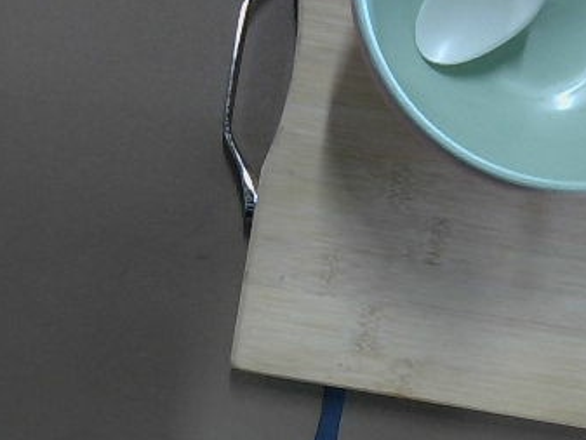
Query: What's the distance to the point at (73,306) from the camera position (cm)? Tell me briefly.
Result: The point at (73,306) sits 32cm from the camera.
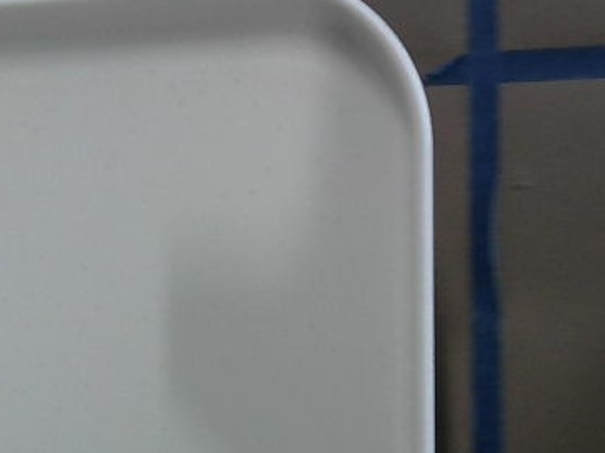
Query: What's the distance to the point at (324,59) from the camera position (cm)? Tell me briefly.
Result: The point at (324,59) sits 21cm from the camera.
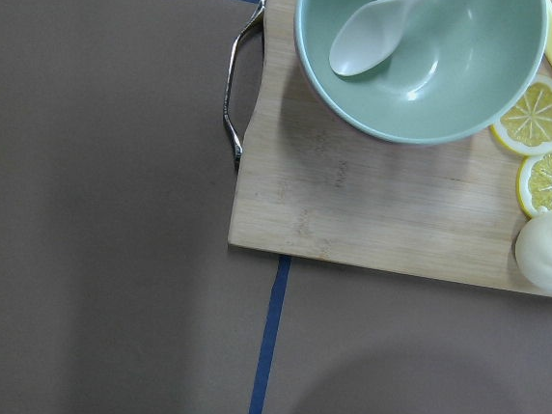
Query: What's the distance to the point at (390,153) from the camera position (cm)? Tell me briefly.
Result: The point at (390,153) sits 31cm from the camera.
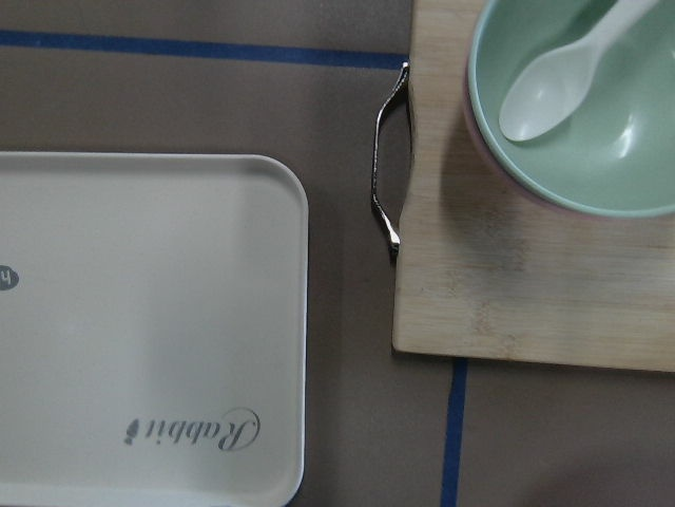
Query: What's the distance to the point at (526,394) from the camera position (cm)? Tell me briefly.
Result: The point at (526,394) sits 30cm from the camera.
